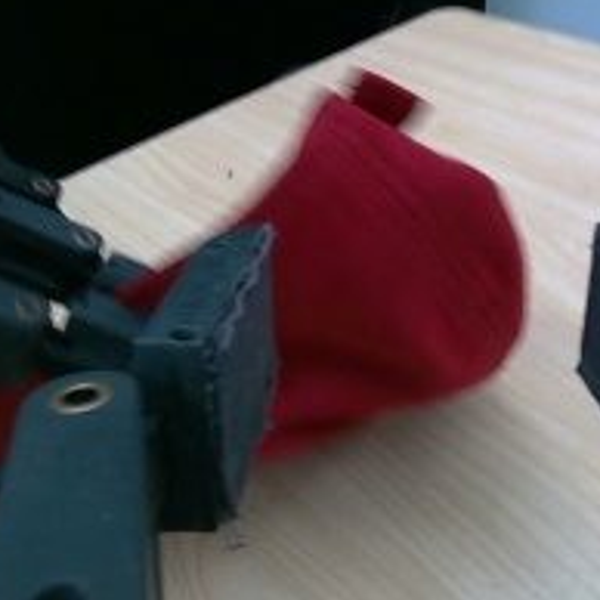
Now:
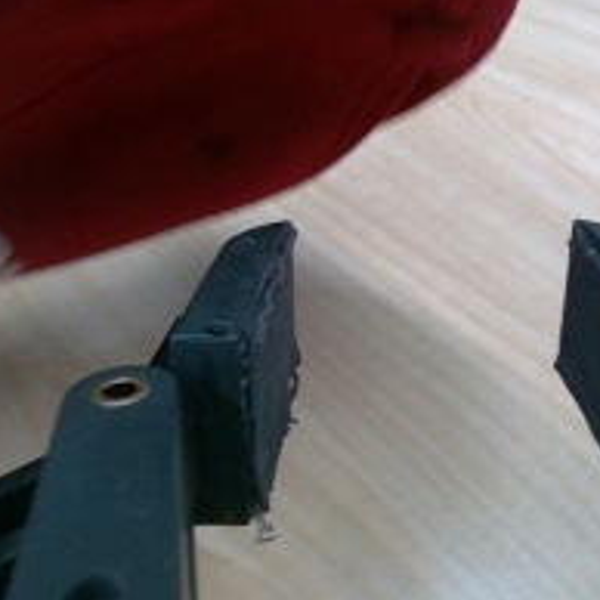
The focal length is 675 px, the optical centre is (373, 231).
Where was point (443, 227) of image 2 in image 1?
hidden
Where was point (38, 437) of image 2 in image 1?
hidden
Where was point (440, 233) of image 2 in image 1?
hidden
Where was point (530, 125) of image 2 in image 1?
[551, 232]
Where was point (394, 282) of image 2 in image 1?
hidden
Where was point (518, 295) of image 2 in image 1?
[546, 394]
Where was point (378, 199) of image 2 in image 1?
hidden
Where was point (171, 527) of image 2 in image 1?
on the gripper
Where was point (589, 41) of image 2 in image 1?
out of view
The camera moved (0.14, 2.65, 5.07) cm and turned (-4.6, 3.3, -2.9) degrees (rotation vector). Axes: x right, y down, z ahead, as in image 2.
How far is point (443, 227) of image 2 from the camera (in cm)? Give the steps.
In image 1: hidden, so can't triangulate
Depth by eye ≈ 27.4 cm
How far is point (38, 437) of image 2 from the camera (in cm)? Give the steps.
In image 1: hidden, so can't triangulate
Depth by eye ≈ 20.7 cm
